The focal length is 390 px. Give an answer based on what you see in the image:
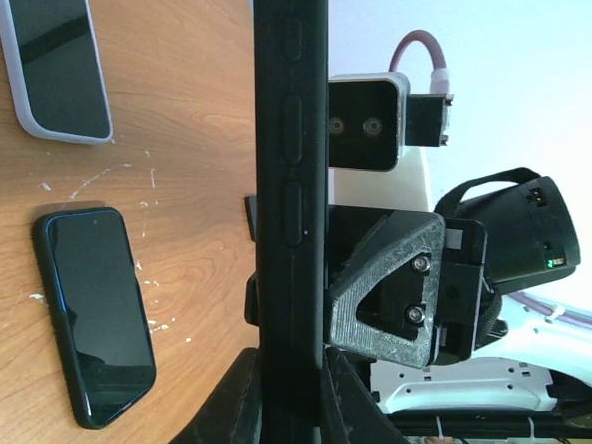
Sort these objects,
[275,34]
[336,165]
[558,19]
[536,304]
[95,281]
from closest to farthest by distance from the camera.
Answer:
[275,34] → [336,165] → [95,281] → [536,304] → [558,19]

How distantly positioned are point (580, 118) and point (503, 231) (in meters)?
0.61

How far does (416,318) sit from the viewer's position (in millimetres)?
161

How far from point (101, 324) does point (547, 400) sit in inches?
17.50

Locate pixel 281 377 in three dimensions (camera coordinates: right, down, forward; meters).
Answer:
(-0.003, 0.031, 0.077)

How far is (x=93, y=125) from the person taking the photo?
29.5cm

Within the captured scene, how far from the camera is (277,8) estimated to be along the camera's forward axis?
0.07 meters

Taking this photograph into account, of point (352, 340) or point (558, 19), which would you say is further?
point (558, 19)

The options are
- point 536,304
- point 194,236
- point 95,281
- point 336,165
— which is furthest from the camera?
point 194,236

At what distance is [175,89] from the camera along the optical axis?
0.45m

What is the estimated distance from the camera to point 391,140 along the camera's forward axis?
183mm

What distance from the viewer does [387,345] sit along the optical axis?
0.470 feet

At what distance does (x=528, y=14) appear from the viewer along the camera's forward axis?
684 millimetres

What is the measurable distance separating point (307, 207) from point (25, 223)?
0.801ft

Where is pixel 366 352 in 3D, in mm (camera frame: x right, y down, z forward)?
(24, 44, 133)

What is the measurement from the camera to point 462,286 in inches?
7.05

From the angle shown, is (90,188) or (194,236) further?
(194,236)

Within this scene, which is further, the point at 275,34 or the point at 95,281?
the point at 95,281

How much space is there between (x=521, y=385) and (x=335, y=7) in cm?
70.4

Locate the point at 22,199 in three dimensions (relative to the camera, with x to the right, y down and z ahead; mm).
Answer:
(-175, -14, 243)

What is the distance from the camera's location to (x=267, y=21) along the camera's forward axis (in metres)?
0.07

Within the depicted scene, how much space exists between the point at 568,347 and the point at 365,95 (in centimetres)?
29.7

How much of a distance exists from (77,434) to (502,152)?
75.1 cm
